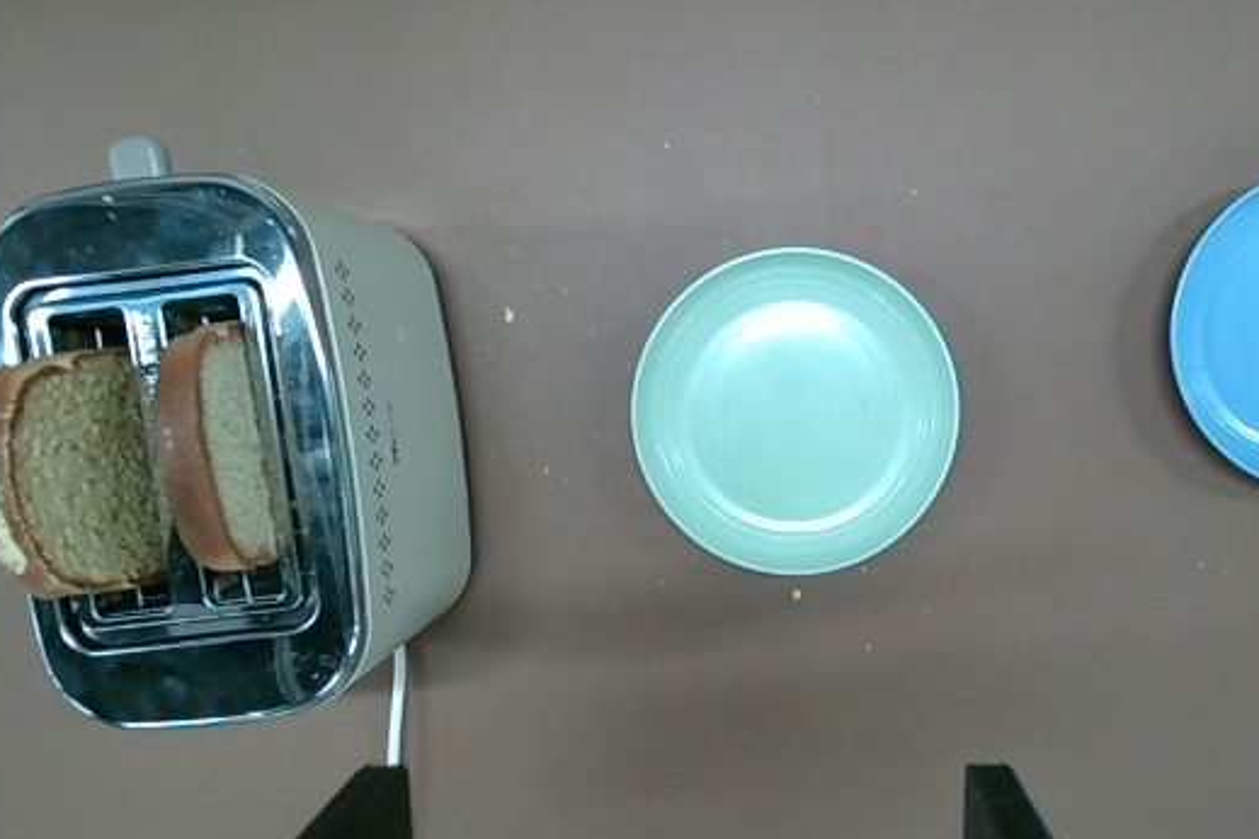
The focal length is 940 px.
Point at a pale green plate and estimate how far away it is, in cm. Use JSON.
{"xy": [794, 413], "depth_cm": 58.8}
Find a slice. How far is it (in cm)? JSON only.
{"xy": [59, 442], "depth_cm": 39.1}
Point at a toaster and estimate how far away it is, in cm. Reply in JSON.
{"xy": [151, 255], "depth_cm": 40.8}
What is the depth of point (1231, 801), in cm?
60.6
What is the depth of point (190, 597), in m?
0.426
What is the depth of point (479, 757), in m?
0.612
